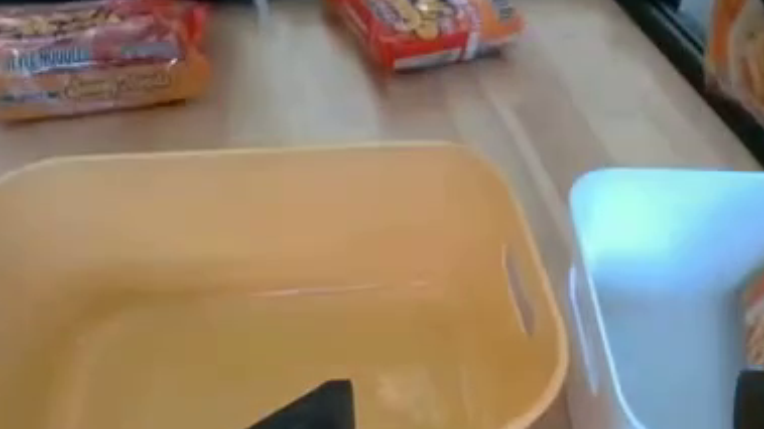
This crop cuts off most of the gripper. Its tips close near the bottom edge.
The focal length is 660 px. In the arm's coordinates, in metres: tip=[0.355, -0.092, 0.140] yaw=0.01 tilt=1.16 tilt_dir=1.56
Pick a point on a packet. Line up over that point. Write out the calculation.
Packet: pixel (424, 15)
Spot straight below the gripper: below the picture
Gap right in the picture: about -0.043 m
Gap up in the picture: about 0.418 m
Picture right, in the arm's axes = (cos(yaw), sin(yaw)) = (cos(0.01), sin(0.01)) = (1.000, 0.010)
Picture up, in the arm's axes = (-sin(yaw), cos(yaw)) = (-0.010, 1.000)
Move = gap right * picture right + gap up * picture up = -0.043 * (1.000, 0.010) + 0.418 * (-0.010, 1.000) = (-0.047, 0.418) m
Goal = tip + move = (0.355, -0.092) + (-0.047, 0.418) = (0.308, 0.326) m
Length of the move = sqrt((-0.047)^2 + 0.418^2) = 0.421 m
Lined up to begin with (within 0.02 m)? 0.421 >= 0.02, so no
